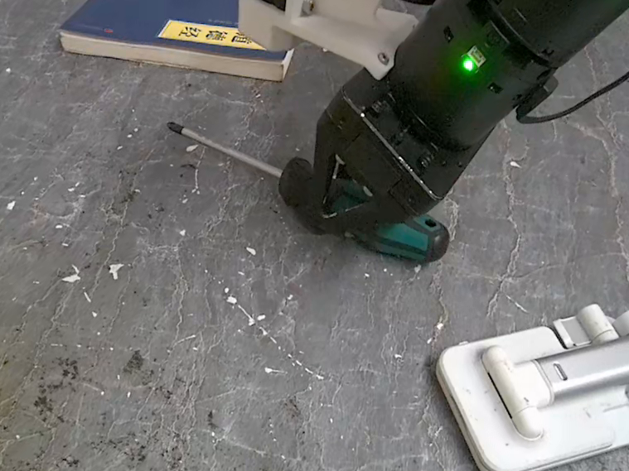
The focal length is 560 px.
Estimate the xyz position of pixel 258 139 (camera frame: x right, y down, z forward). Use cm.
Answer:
(-4.1, -6.3, 41.7)

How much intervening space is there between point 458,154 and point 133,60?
316 mm

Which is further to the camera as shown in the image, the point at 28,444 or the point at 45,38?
the point at 45,38

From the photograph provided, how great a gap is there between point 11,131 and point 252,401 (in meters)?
0.280

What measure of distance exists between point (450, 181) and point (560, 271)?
0.115 metres

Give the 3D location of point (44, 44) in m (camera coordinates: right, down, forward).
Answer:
(-0.234, -0.150, 0.497)

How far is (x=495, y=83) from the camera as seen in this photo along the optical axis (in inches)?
9.66

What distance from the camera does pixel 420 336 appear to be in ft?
1.005

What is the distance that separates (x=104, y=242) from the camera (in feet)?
1.129

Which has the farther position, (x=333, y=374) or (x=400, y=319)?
(x=400, y=319)

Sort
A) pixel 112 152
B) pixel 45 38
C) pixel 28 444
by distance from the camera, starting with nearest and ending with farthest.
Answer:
pixel 28 444
pixel 112 152
pixel 45 38

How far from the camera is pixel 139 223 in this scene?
356 mm

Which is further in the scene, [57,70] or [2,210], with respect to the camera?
[57,70]

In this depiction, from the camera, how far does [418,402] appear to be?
279 millimetres

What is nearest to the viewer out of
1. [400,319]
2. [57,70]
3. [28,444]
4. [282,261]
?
[28,444]

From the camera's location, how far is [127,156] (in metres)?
0.400

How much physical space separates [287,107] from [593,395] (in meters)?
0.288

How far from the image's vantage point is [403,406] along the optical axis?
27.6 cm

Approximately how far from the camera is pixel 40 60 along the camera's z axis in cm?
47.8

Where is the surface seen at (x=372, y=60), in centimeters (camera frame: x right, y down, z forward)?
(2.6, -7.3, 26.9)

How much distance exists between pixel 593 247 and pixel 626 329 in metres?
0.080

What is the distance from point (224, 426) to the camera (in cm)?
26.4

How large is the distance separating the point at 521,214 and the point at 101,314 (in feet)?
0.886
